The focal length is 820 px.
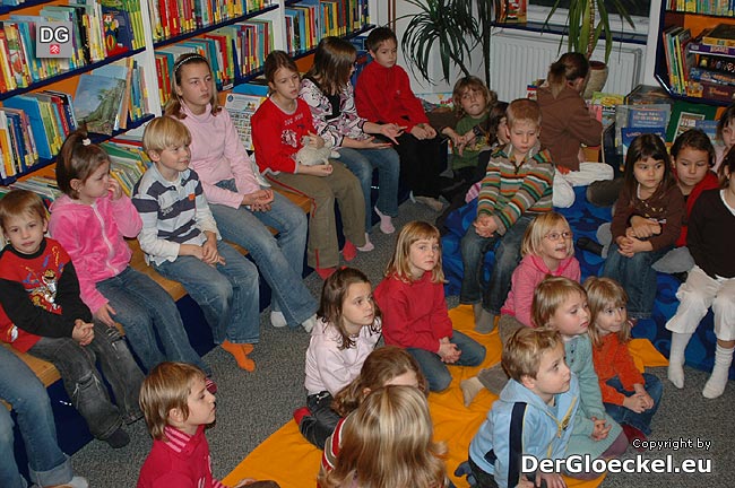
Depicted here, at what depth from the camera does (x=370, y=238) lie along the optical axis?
15.7ft

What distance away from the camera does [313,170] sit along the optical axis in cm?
432

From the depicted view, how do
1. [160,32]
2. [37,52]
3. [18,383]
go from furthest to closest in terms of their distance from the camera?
[160,32], [37,52], [18,383]

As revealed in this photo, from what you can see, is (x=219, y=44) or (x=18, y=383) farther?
(x=219, y=44)

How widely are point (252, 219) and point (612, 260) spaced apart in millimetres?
1700

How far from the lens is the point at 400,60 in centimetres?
608

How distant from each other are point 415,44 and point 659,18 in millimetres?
1694

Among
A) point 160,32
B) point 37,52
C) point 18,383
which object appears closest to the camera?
point 18,383

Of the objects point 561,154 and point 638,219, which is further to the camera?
point 561,154

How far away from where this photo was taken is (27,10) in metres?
3.86

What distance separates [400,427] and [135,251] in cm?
207

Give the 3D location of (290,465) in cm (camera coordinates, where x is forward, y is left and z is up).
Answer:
(312, 30, -85)

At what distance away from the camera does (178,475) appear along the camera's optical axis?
8.19 feet

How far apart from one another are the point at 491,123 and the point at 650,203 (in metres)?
1.23

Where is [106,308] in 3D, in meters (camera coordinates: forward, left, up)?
(3.27, 1.04, -0.26)

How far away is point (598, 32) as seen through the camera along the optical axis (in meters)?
5.12

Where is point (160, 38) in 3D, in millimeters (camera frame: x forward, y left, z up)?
(4301, 1095, 1083)

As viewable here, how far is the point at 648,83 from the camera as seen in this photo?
205 inches

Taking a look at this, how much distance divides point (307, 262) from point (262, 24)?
5.08 ft

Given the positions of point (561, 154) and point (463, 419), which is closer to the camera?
point (463, 419)

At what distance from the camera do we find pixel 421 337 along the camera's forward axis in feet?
11.3

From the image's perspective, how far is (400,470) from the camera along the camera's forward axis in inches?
87.0

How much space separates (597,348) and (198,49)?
2705 mm
